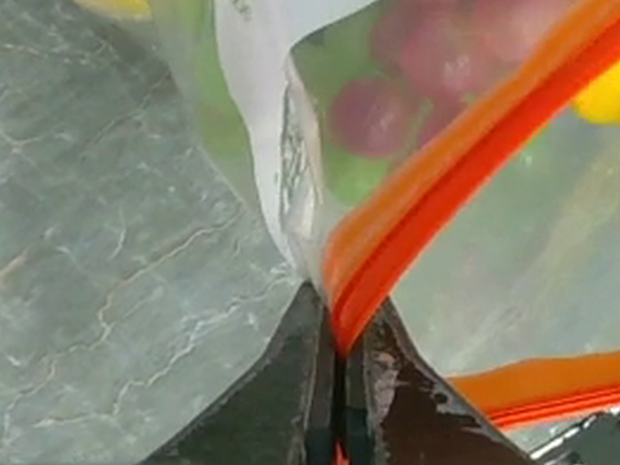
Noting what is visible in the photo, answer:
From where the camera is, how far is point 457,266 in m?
0.376

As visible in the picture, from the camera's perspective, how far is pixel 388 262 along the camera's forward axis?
11.9 centimetres

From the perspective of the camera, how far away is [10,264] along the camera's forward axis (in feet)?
1.066

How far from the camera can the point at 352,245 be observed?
0.402ft

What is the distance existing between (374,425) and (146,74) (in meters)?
0.252

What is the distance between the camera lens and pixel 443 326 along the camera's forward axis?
14.97 inches

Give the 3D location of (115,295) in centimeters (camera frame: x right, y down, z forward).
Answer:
(-6.9, 2.2, 33.8)

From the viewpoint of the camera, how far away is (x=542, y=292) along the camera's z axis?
391 millimetres

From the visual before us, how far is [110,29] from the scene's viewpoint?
315mm

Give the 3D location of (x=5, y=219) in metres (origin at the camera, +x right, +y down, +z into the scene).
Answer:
(-0.103, -0.005, 0.321)

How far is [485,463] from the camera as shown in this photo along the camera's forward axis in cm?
7.9

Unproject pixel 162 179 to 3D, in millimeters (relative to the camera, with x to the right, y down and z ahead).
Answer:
(-52, -19, 332)

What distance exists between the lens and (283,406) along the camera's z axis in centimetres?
9.4
